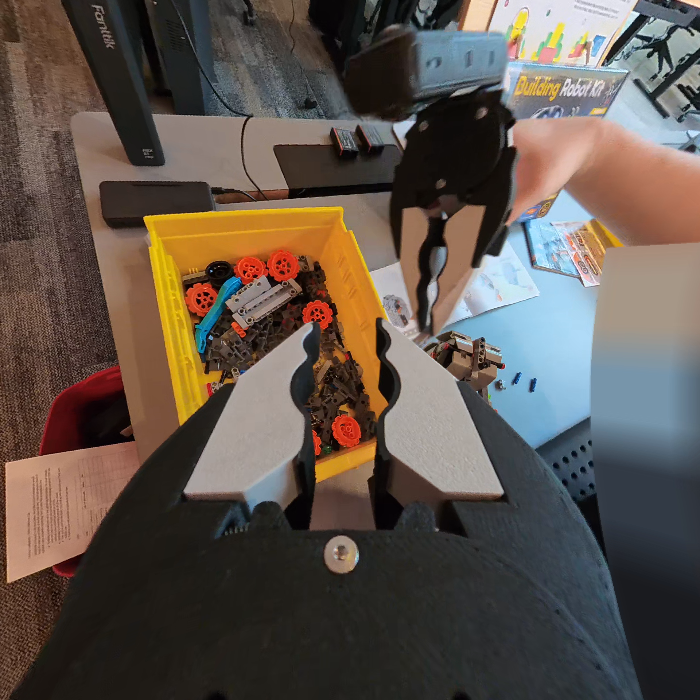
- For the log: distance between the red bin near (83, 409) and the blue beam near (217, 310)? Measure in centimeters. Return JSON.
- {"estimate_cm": 69.6}
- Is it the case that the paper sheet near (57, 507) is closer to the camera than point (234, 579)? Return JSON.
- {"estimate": false}
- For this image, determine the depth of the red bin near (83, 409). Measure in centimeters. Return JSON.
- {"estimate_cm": 75.3}
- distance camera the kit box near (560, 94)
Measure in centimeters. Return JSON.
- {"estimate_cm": 41.2}
